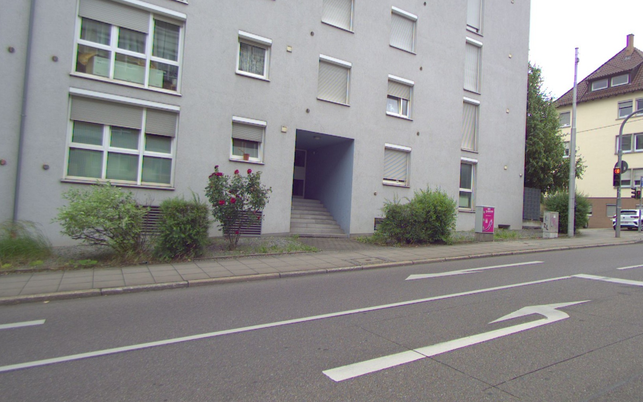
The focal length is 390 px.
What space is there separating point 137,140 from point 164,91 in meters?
1.62

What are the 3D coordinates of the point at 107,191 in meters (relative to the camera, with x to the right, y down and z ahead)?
(-4.81, -0.22, 8.89)

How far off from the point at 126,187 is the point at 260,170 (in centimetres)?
403

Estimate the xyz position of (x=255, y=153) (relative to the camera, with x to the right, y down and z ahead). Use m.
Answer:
(-2.23, -1.55, 13.22)

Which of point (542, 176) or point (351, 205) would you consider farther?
point (542, 176)

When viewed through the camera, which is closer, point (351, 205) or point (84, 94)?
point (84, 94)

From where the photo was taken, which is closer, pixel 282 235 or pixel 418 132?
pixel 282 235

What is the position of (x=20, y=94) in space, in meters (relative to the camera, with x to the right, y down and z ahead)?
(-7.58, -2.58, 9.96)

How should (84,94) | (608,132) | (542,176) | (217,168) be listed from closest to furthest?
(84,94), (217,168), (542,176), (608,132)

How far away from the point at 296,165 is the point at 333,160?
9.02 feet

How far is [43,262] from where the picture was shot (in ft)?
27.4

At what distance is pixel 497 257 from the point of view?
1072 centimetres

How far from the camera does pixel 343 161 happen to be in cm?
1542

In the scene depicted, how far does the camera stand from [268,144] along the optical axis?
13209mm

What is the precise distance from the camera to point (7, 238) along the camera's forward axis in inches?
339

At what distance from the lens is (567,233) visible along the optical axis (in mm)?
17366

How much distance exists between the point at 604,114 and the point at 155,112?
38.2 m

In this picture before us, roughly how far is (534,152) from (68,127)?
2107 cm

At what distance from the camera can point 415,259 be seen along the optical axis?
10257 millimetres

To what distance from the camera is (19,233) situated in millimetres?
8906

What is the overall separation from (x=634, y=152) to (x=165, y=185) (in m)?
37.4

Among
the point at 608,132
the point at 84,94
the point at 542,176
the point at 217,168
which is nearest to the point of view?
the point at 84,94

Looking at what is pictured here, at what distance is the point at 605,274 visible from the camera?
8037mm
